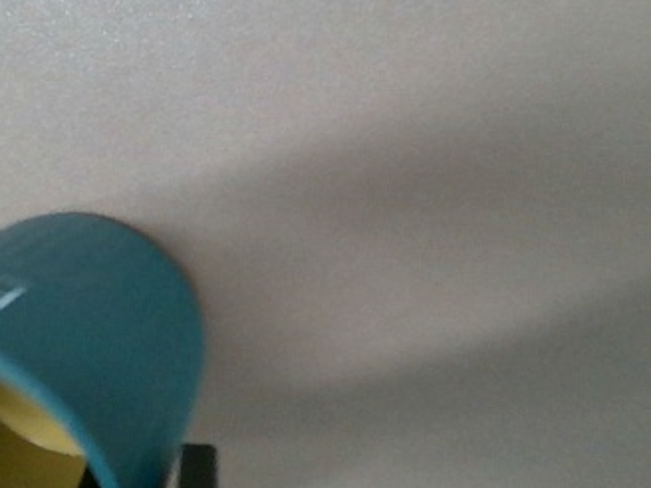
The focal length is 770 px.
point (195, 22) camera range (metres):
0.197
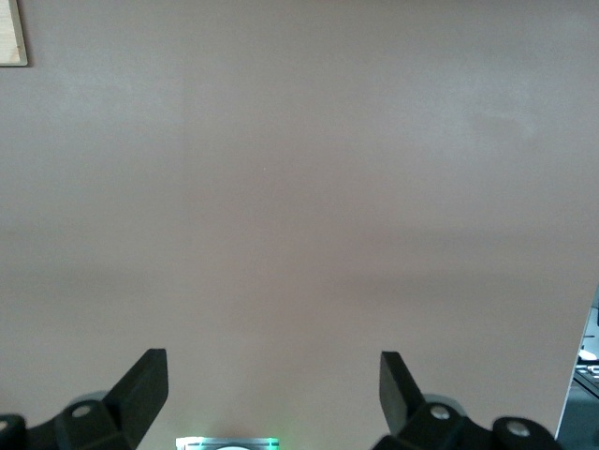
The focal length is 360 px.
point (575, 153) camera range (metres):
0.613
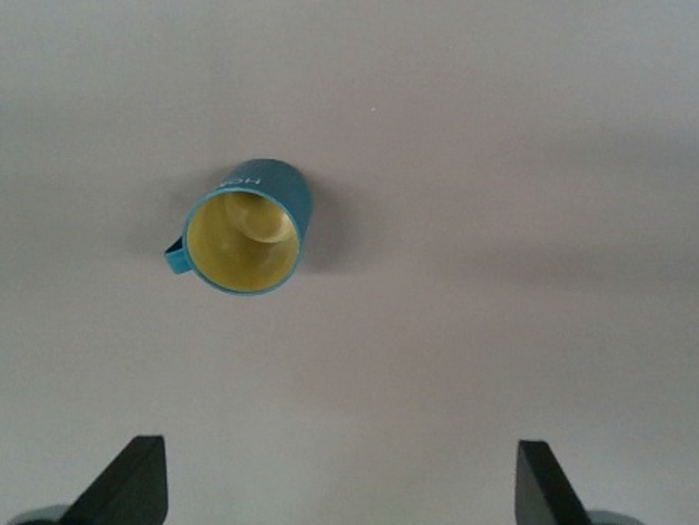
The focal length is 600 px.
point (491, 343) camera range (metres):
0.552
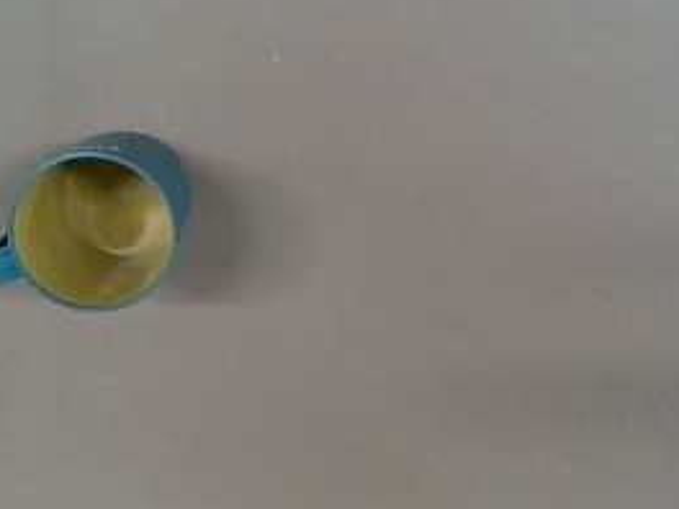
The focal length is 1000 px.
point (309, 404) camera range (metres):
0.622
